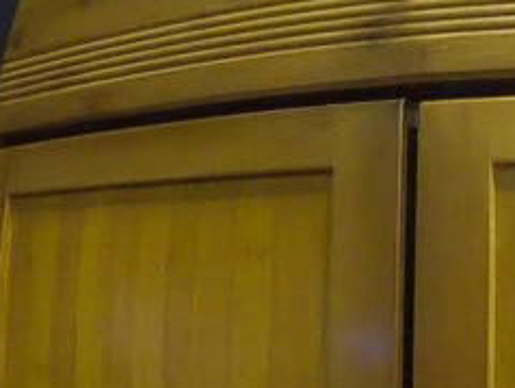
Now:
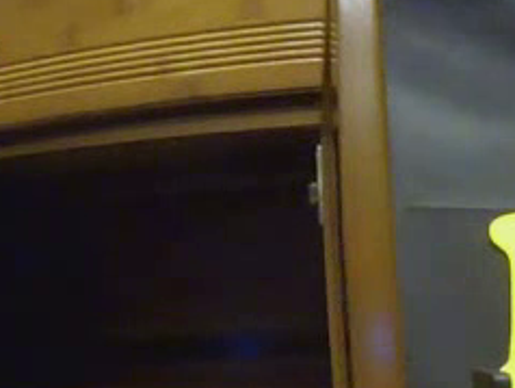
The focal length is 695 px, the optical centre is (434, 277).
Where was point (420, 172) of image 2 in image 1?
out of view
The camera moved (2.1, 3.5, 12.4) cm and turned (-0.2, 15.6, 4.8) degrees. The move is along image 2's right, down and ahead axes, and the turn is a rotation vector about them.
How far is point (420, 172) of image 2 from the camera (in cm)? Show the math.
Same point in image 1: out of view, so can't triangulate
Depth ≈ 62.2 cm
